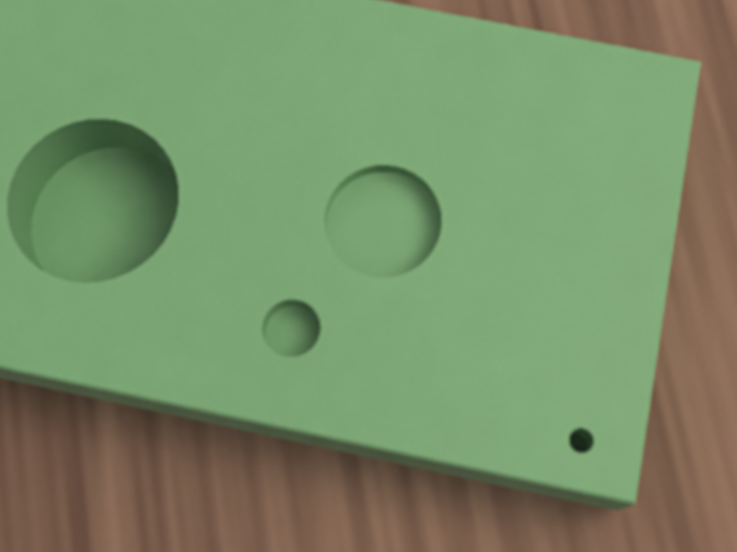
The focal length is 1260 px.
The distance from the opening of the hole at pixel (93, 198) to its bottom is 2 cm.
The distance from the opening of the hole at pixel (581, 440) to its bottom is 1 cm.
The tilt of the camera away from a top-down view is 14 degrees.
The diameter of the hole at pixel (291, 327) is 1 cm.
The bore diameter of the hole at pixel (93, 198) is 3 cm.
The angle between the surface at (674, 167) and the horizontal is 1 degree.
